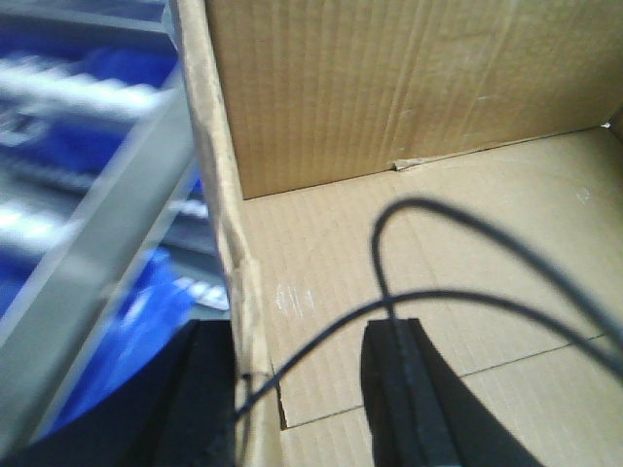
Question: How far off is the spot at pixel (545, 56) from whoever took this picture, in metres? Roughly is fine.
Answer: About 0.31m from the camera.

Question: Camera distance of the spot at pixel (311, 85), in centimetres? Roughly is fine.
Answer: 28cm, roughly.

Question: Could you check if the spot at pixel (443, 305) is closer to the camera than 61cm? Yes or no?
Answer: Yes.

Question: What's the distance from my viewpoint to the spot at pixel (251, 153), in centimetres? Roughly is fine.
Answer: 31cm.

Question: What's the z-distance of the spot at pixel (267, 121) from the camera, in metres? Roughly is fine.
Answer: 0.29m.

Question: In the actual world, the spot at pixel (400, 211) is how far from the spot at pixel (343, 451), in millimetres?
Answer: They're about 159mm apart.

